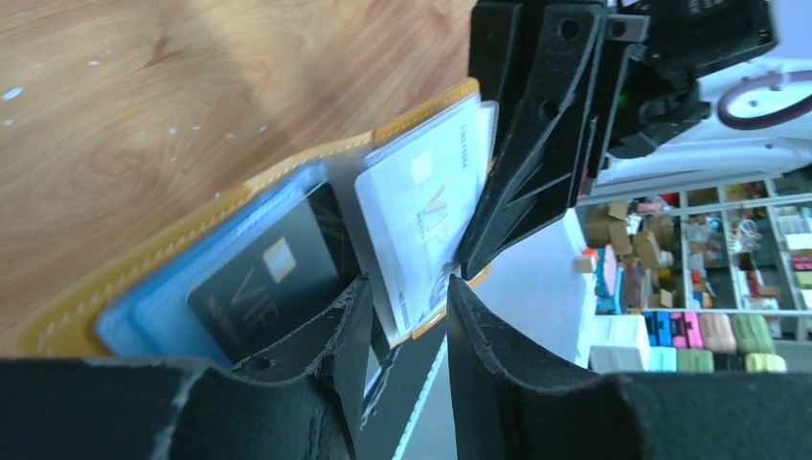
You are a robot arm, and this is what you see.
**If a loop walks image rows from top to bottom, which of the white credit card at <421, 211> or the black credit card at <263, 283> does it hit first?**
the white credit card

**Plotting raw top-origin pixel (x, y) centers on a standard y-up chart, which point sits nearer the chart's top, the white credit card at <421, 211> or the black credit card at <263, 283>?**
the black credit card

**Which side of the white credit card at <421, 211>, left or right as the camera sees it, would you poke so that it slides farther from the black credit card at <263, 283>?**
left

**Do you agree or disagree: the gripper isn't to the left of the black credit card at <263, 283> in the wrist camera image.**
agree

